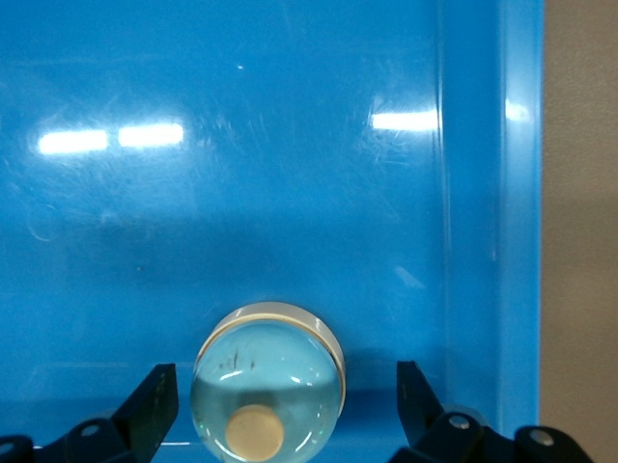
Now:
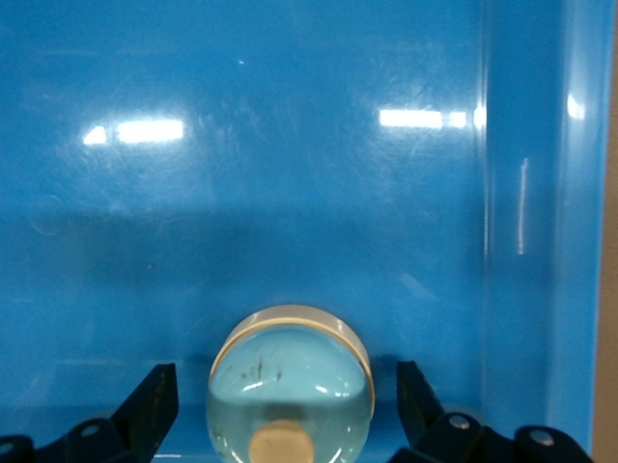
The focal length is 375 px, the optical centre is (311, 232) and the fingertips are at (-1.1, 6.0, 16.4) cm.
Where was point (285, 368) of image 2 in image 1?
[258, 358]
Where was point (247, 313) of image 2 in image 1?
[230, 311]
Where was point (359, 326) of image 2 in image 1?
[333, 321]
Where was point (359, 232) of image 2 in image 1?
[330, 235]
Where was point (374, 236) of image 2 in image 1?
[344, 238]
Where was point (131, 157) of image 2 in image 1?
[120, 169]
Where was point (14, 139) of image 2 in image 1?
[12, 152]
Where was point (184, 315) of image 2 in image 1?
[171, 314]
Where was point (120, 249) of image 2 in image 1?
[111, 253]
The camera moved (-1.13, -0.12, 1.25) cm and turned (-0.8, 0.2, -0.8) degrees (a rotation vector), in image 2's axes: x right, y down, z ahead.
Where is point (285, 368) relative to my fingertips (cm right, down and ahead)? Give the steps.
Same point in image 1: (258, 358)
Lens distortion: small
Without the rotation = (258, 358) rotated by (0.8, -0.2, 0.8) degrees = (255, 352)
Parallax in x = 255 - 285 = -30 px
Pixels from centre = 255 - 311 = -56 px
Depth = (focal length · move right - pixels from centre · move ahead) / parallax = (375 · (-1.13) - (-56) · 1.25) / (-30) = (-423.75 - (-70)) / (-30) = -353.75 / (-30) = 11.8 cm
Right of the camera = (x - centre x) · depth / focal length = (285 - 311) · 11.8 / 375 = -0.8 cm
Down from the camera = (y - centre y) · depth / focal length = (368 - 232) · 11.8 / 375 = 4.3 cm
From the fingertips = (right, down, depth) - fingertips = (-0.8, 4.3, 11.8) - (-1.1, 6.0, 16.4) = (0.3, -1.7, -4.6) cm
If I closed now, would that point be between the fingertips? no
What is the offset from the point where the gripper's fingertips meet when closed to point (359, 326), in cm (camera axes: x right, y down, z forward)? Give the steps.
Same point in image 1: (333, 321)
Lens distortion: small
Without the rotation = (333, 321) rotated by (0.8, -0.2, 0.8) degrees = (330, 316)
Parallax in x = 330 - 359 = -29 px
Pixels from centre = 330 - 311 = 19 px
Depth = (focal length · move right - pixels from centre · move ahead) / parallax = (375 · (-1.13) - 19 · 1.25) / (-29) = (-423.75 - 23.75) / (-29) = -447.5 / (-29) = 15.4 cm
Right of the camera = (x - centre x) · depth / focal length = (359 - 311) · 15.4 / 375 = 2.0 cm
Down from the camera = (y - centre y) · depth / focal length = (326 - 232) · 15.4 / 375 = 3.9 cm
From the fingertips = (right, down, depth) - fingertips = (2.0, 3.9, 15.4) - (-1.1, 6.0, 16.4) = (3.1, -2.1, -1.0) cm
If I closed now, would that point be between the fingertips? no
